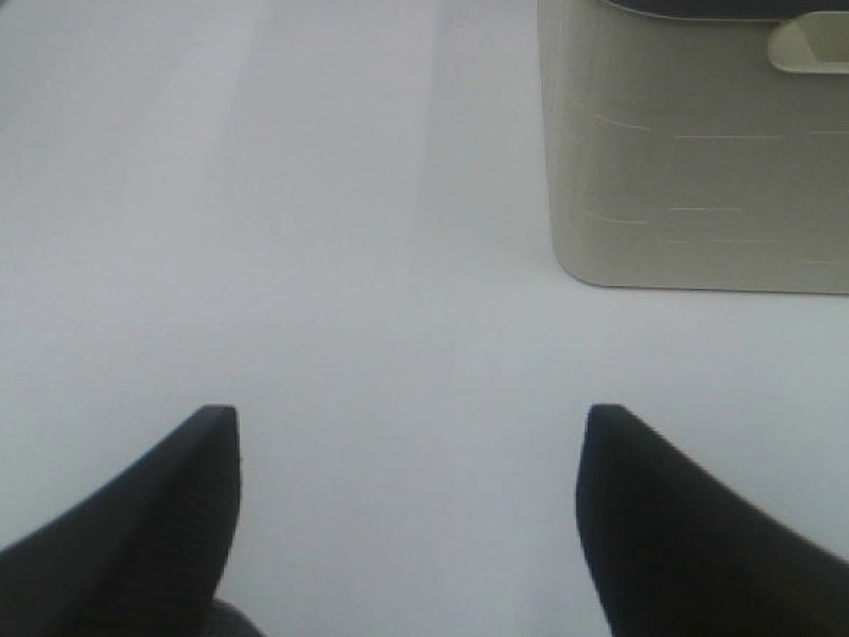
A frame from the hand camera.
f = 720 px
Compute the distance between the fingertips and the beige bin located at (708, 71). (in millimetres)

239 millimeters.

